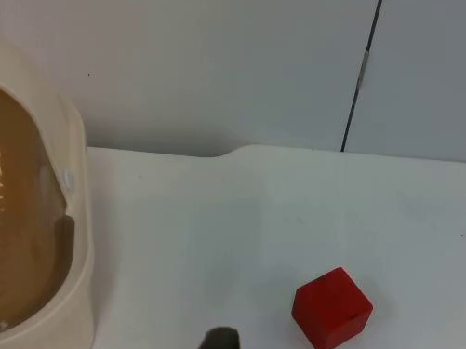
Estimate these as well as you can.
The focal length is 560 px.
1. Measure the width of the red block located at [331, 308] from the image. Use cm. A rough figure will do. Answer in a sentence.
It's about 7 cm across.
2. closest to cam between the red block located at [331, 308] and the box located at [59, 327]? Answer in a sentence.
That would be the box.
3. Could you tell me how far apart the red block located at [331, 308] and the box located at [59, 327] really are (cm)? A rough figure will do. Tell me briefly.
roughly 22 cm
